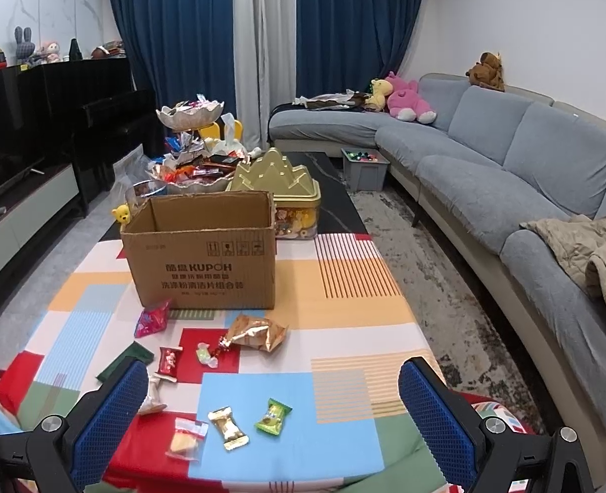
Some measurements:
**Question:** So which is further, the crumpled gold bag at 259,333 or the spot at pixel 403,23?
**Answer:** spot at pixel 403,23

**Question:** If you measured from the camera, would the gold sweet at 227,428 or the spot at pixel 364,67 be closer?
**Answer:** gold sweet at 227,428

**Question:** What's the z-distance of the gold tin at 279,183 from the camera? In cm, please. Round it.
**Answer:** 63

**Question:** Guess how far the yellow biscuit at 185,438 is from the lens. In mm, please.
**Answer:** 288

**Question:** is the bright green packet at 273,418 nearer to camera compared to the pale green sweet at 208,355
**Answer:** Yes.

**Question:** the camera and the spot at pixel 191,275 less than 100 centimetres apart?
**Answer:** Yes.

